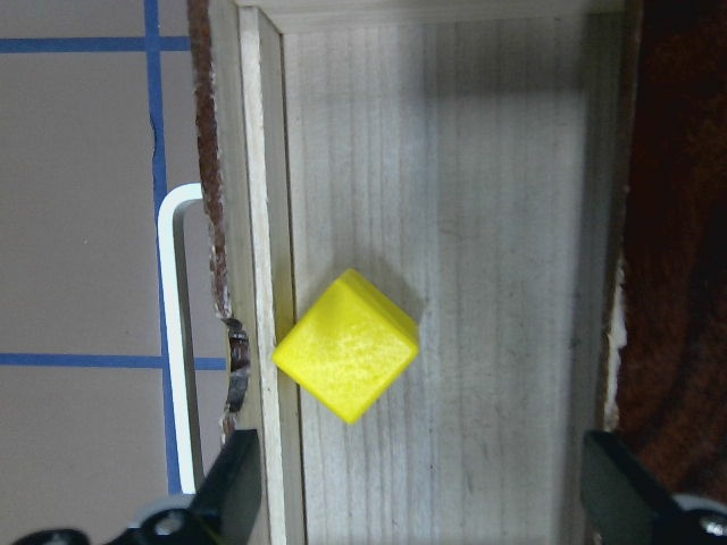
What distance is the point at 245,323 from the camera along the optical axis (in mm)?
229

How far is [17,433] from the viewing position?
0.424 metres

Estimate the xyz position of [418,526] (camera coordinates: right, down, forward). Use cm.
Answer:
(2.9, 13.9, 29.1)

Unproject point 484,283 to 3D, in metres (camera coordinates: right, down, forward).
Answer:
(0.060, 0.005, 0.270)

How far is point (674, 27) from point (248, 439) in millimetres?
184

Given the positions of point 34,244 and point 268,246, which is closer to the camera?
point 268,246

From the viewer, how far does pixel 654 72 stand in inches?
6.82

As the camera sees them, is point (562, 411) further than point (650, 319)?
Yes

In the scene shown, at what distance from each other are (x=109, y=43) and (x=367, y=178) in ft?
0.815

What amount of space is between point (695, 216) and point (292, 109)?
18.3cm

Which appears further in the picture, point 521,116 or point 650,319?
point 521,116

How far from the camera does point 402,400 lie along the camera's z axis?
282mm

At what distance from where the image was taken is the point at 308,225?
0.272 m

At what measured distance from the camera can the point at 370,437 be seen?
286 millimetres

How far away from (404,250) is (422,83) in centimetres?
8.3

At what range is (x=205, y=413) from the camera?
41.5 centimetres

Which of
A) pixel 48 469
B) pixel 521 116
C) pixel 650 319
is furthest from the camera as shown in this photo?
pixel 48 469

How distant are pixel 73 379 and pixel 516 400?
1.117ft

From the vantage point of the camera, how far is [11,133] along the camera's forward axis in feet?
1.285

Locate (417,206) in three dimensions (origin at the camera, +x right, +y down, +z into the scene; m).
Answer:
(0.026, -0.035, 0.268)

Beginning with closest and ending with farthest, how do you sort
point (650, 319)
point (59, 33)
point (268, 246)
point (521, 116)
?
point (650, 319) → point (268, 246) → point (521, 116) → point (59, 33)

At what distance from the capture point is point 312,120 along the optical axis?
0.868 feet

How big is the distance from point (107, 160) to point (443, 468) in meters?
0.320
